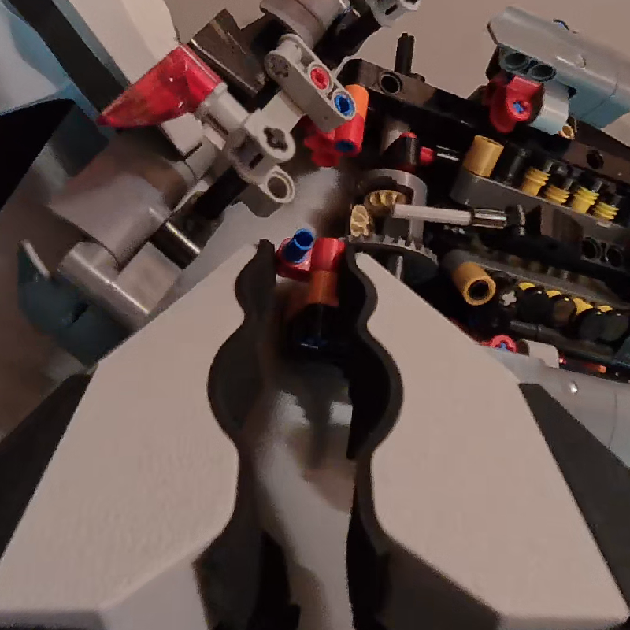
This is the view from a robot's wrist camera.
Operator: which one is more distant the spot at pixel (261, 422) or the spot at pixel (95, 190)
1: the spot at pixel (261, 422) 2: the spot at pixel (95, 190)
Robot: 1
Operator: Between the spot at pixel (124, 204) and the spot at pixel (474, 39), which is further from where the shot was taken?
1: the spot at pixel (124, 204) 2: the spot at pixel (474, 39)
Robot: 2
Operator: Can you tell how far the spot at pixel (463, 229) is from the camera?
1: 15.4 cm 2: 4.7 cm 3: 2.6 cm 4: 8.5 cm
Robot: 1
Operator: What's the distance between the spot at pixel (261, 422) and the spot at pixel (463, 229)?
1: 17.0 cm 2: 6.8 cm 3: 26.9 cm 4: 10.8 cm
Robot: 2
